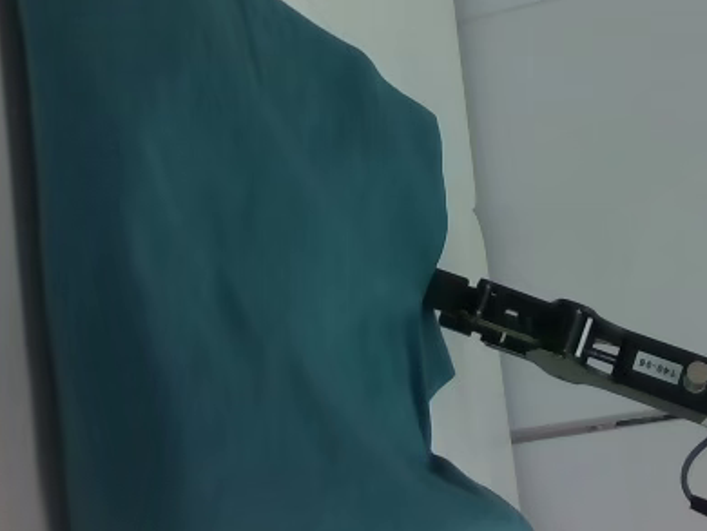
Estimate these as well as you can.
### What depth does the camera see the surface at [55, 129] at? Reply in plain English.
It's 0.314m away.

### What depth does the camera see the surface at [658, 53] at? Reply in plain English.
It's 0.907m away.

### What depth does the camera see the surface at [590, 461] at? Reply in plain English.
It's 0.849m away.

